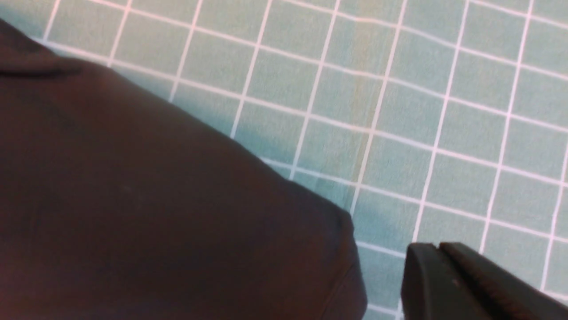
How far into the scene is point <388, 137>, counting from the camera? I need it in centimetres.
28.5
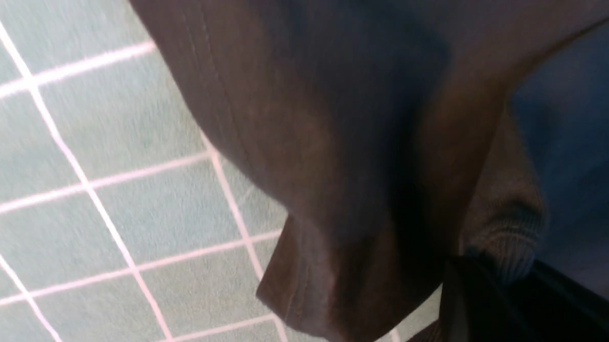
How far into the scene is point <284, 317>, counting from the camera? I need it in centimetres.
18.8
